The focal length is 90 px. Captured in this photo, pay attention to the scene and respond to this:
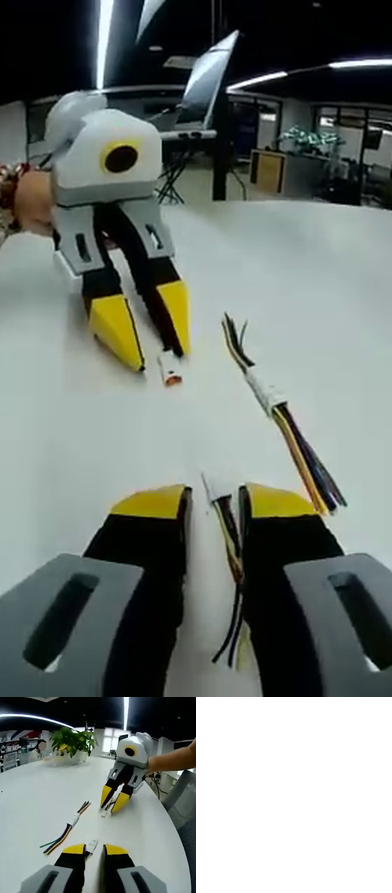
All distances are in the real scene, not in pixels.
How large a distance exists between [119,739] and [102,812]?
10.669 feet

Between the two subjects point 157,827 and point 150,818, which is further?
point 150,818

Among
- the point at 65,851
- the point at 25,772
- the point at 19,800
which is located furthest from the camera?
the point at 25,772

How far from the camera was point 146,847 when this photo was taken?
128 mm

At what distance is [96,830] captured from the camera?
0.516 ft

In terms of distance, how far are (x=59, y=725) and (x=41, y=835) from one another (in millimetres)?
6693

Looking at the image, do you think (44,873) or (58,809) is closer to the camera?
(44,873)

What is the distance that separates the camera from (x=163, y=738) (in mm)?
3239

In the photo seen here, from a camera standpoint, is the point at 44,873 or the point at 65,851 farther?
the point at 65,851

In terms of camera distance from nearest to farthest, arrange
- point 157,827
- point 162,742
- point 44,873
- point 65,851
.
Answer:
point 44,873 < point 65,851 < point 157,827 < point 162,742

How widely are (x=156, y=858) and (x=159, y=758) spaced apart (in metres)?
0.287

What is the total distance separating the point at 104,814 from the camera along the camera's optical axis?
201 mm

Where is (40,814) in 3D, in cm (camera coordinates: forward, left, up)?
(16.9, 12.2, -4.0)

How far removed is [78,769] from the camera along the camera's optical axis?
58.0 cm

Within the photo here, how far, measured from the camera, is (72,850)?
84 mm

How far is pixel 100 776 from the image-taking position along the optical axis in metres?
0.475

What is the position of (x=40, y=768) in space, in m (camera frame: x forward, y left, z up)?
(0.554, 0.408, 0.194)

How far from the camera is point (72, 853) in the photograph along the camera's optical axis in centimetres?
7.8

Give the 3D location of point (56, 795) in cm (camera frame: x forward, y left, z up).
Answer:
(25.0, 11.9, 0.0)

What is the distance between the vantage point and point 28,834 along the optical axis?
11.8cm

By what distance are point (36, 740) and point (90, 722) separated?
362.6 centimetres

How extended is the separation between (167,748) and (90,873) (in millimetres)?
5519

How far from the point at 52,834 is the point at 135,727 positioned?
562.6cm
